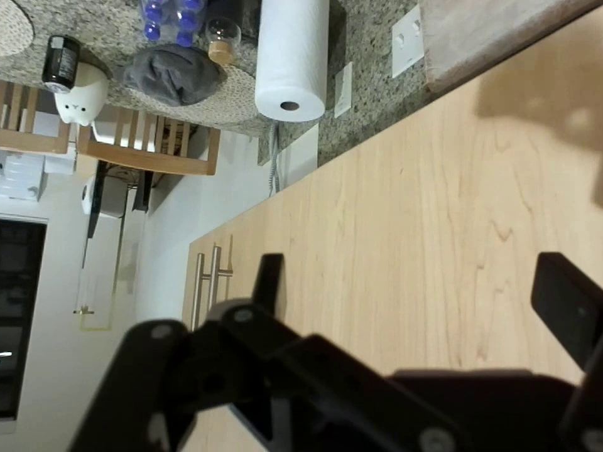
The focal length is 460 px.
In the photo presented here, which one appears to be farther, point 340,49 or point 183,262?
point 183,262

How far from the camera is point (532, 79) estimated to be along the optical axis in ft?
0.815

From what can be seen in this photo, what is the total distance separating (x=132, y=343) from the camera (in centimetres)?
10.4

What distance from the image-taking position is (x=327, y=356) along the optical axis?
0.300 feet

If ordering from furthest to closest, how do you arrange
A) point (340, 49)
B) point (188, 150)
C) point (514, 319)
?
point (188, 150) → point (340, 49) → point (514, 319)

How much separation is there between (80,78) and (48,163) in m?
3.601

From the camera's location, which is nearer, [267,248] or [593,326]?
[593,326]

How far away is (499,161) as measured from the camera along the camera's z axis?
262 mm

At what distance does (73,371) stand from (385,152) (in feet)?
14.608

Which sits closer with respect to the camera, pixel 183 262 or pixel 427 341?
pixel 427 341

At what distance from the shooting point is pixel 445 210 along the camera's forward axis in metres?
0.297

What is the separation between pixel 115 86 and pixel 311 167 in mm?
601

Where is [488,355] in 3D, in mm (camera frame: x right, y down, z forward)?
(103, 71, 248)

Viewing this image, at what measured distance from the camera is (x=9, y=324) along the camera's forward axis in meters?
4.214

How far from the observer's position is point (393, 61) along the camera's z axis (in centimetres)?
90.9

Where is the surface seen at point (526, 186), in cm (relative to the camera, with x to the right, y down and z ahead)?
(12.1, -2.2, 24.2)

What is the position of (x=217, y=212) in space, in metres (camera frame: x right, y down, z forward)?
(-0.373, -0.061, 2.084)

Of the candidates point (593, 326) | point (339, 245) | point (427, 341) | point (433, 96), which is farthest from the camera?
point (433, 96)

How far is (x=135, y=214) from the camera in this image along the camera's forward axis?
432.1 cm

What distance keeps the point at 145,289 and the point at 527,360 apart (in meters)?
3.773

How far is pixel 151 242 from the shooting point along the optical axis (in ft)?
12.420

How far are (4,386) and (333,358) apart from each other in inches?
195.77

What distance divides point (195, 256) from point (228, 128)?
0.729m
